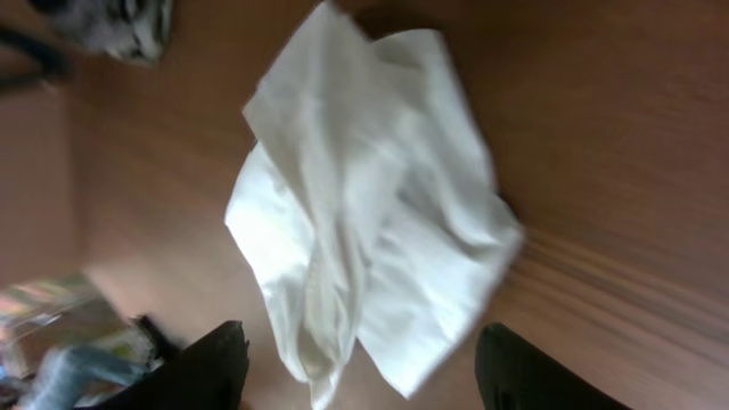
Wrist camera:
My fingers vs the white cloth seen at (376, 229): how far apart, left to right?
=> Maybe 0.008 m right.
The white cloth: still ahead of the fingertips after they advance 0.21 m in the direction they face? True or false?
=> false
